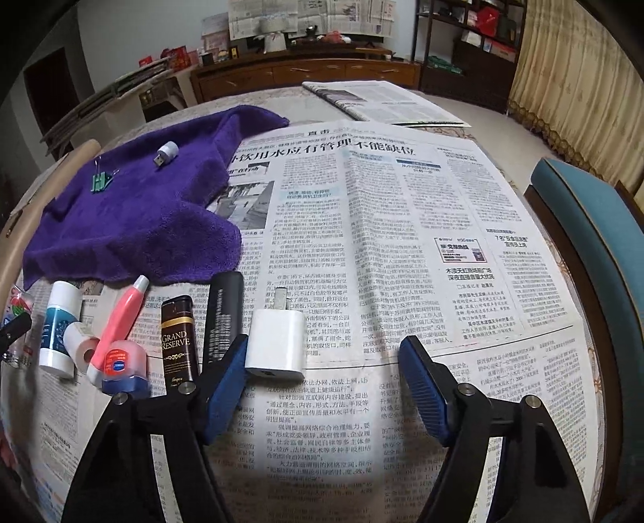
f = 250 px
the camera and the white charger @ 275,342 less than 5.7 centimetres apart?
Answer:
No.
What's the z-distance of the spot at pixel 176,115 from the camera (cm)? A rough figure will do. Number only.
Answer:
37
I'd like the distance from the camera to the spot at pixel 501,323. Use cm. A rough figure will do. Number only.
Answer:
12
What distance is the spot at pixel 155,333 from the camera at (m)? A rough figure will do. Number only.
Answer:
0.13
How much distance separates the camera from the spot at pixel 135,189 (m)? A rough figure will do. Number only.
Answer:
0.21
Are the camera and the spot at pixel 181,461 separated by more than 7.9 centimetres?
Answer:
No.
